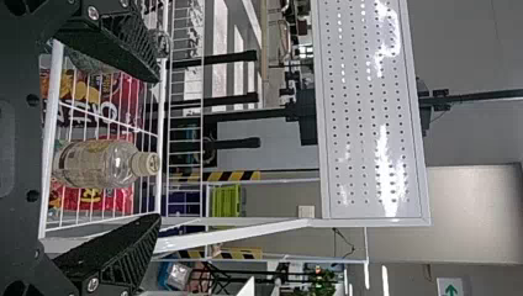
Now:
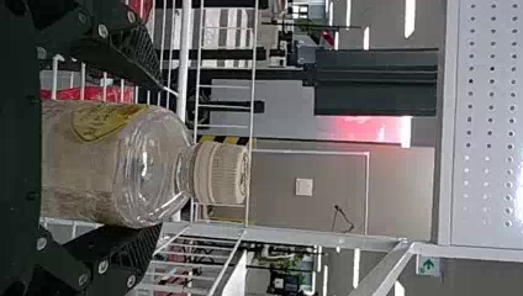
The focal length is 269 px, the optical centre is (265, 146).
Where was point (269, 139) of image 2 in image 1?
[271, 171]
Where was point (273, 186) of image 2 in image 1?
[277, 215]
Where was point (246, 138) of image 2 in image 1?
[250, 172]
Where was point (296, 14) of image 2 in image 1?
[303, 54]
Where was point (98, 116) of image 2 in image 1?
[99, 143]
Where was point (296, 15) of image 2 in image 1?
[303, 55]
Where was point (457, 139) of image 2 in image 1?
[328, 149]
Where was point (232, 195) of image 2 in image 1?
[146, 168]
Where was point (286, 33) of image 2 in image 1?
[293, 73]
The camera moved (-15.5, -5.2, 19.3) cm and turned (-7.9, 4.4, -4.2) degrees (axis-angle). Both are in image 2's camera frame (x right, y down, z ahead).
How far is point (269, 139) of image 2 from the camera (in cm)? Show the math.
In image 1: (271, 171)
Lens distortion: small
Without the rotation = (271, 171) rotated by (7.9, -4.4, 4.2) degrees = (250, 133)
Disparity in x = 250 − 269 = -19 px
Pixels from centre = 250 − 265 = -15 px
Depth = (focal length × move right − pixels from centre × move ahead) / disparity = (269 × (-15.5) − (-15) × 19.3) / (-19) = (-4169.5 − (-289.5)) / (-19) = -3880 / (-19) = 204.2 cm
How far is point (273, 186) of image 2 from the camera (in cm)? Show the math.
In image 1: (277, 215)
Lens distortion: small
Without the rotation = (277, 215) rotated by (7.9, -4.4, 4.2) degrees = (253, 177)
Disparity in x = 253 − 273 = -20 px
Pixels from centre = 253 − 265 = -12 px
Depth = (focal length × move right − pixels from centre × move ahead) / disparity = (269 × (-15.5) − (-12) × 19.3) / (-20) = (-4169.5 − (-231.6)) / (-20) = -3937.9 / (-20) = 196.9 cm
